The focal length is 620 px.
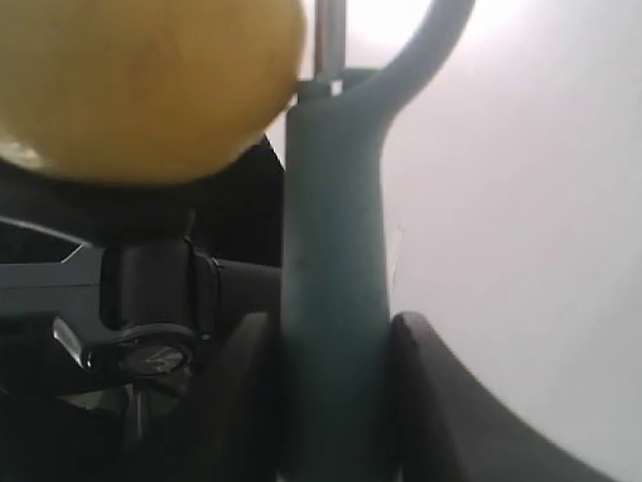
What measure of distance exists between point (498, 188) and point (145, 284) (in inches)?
9.64

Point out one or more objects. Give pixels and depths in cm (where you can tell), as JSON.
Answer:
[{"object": "handle", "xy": [337, 300], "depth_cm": 10.4}, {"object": "lemon", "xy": [112, 47]}]

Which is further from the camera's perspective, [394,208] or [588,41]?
[394,208]

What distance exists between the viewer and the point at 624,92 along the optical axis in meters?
0.294

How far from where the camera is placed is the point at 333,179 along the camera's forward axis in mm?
107

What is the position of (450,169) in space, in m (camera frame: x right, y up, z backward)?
(0.083, 0.046, -0.396)

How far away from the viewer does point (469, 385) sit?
3.48 inches

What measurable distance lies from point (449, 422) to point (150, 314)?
0.368 metres

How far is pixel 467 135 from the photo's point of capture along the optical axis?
1.272ft

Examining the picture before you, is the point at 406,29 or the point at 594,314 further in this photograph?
the point at 406,29

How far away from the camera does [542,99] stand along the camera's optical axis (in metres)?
0.337

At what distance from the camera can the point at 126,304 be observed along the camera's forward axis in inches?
16.79

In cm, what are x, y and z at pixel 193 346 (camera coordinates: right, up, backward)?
(-8.8, -7.3, -43.8)

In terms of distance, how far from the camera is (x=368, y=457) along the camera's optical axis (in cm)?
10.1

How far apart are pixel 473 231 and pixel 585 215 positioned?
0.076 metres

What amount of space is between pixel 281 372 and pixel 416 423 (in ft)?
0.098

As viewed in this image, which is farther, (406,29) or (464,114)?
(406,29)

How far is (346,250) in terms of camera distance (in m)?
0.106
